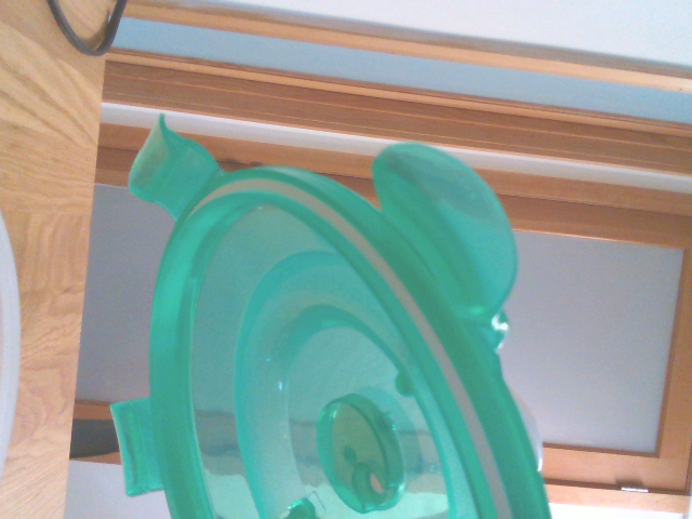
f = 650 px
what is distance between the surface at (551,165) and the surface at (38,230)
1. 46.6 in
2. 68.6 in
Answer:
2.
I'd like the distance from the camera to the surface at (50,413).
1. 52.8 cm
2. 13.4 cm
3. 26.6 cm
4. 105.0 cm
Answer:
1.
